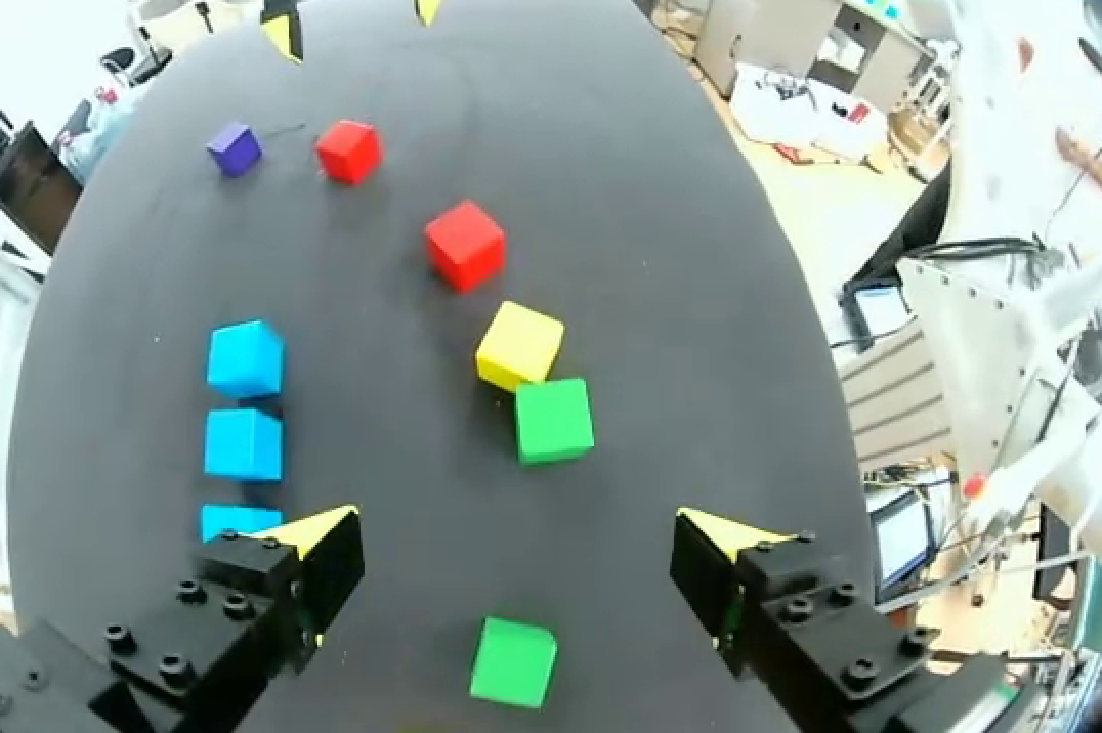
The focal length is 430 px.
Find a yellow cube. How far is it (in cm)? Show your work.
Pixel: (521, 342)
Edges: (486, 335), (551, 363)
Size in pixels = sqrt((551 - 486)^2 + (363 - 335)^2) = 71 px
True size: about 3.1 cm
Depth = focal length * true size / size in pixels = 430 * 3.1 / 71 = 18.8 cm
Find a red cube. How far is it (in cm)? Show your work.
Pixel: (465, 240)
Edges: (446, 213), (487, 277)
Size in pixels = sqrt((487 - 446)^2 + (277 - 213)^2) = 76 px
True size: about 4.0 cm
Depth = focal length * true size / size in pixels = 430 * 4.0 / 76 = 22.6 cm
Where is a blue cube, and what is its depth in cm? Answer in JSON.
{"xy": [242, 439], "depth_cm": 16.8}
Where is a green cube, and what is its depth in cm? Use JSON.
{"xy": [517, 654], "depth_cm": 14.1}
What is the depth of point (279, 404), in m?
0.205
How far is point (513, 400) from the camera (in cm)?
21.1
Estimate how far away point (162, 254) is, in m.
0.240
